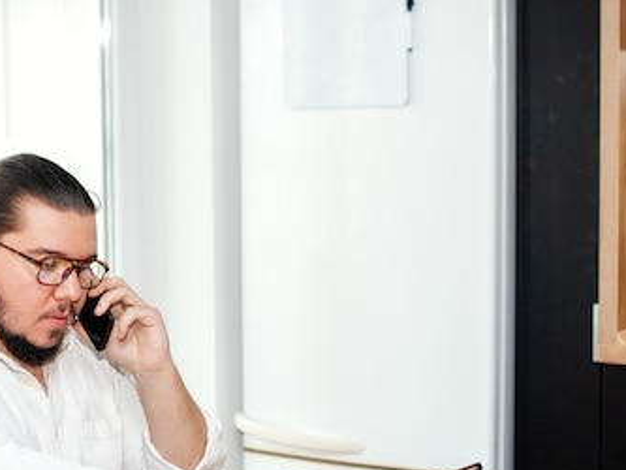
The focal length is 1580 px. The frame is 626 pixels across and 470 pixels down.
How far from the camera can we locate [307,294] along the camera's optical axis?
3.80m

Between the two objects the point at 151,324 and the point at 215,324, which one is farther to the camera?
the point at 215,324

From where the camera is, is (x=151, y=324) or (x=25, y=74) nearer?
(x=151, y=324)

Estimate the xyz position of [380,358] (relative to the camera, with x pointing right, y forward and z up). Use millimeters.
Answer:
(159, 3726, -290)

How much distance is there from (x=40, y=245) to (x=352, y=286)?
143 centimetres

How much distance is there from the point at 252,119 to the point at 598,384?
1035 millimetres

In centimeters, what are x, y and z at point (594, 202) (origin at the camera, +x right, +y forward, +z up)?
(63, 356, 7)

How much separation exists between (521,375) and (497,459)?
0.21 m

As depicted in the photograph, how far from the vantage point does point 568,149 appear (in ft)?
11.8

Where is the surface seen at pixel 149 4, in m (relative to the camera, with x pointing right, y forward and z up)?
(-0.43, 4.13, 0.60)

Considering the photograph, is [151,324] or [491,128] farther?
[491,128]

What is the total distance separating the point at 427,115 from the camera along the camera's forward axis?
3.63m

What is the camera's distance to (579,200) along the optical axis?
358 cm

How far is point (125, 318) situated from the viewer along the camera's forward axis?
2611 millimetres

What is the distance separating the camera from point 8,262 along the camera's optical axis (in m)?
2.41

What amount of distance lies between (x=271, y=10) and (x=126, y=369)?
1357mm

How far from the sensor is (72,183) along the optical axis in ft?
8.10

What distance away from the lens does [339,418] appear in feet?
12.4

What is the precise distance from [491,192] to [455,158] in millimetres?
114

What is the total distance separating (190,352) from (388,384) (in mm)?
622

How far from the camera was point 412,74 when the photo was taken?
363 centimetres
